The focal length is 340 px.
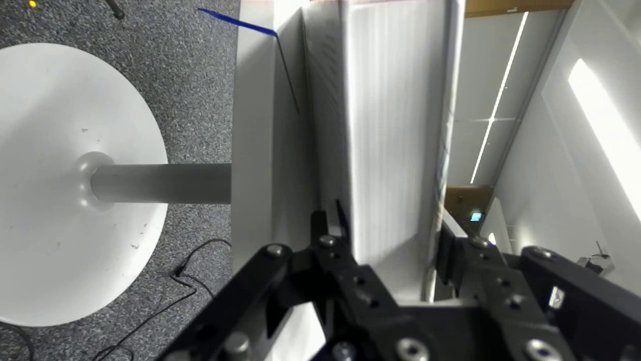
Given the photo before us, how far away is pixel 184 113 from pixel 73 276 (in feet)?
2.391

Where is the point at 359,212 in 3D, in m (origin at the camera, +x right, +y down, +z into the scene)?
(0.018, 0.013, 0.138)

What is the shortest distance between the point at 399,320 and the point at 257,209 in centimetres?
11.9

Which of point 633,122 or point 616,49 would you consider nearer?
point 633,122

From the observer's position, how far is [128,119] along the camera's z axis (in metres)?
1.043

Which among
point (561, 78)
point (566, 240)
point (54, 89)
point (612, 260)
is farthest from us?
point (566, 240)

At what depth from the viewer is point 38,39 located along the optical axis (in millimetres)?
796

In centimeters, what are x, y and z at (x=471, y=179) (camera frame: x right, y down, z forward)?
(282.5, -1.2, 618.6)

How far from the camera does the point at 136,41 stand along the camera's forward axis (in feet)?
3.647

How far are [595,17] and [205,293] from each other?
3.410 m

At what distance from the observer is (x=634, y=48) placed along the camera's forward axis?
2.235m

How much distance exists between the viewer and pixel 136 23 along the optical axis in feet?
3.671

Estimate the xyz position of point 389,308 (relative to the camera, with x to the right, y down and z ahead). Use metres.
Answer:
(0.018, 0.032, 0.084)

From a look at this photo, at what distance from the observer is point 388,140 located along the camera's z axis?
0.128 metres

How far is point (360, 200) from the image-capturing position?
13.6 centimetres

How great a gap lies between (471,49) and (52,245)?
16.902 ft

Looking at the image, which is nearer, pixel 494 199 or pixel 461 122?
pixel 461 122

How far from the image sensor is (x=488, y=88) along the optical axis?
5.053 m

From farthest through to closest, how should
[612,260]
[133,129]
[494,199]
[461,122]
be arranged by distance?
[494,199], [461,122], [612,260], [133,129]

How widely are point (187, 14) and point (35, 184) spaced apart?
3.094 feet

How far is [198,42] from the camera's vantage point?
1481mm

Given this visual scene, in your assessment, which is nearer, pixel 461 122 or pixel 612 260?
pixel 612 260

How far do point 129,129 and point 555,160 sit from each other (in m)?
4.543
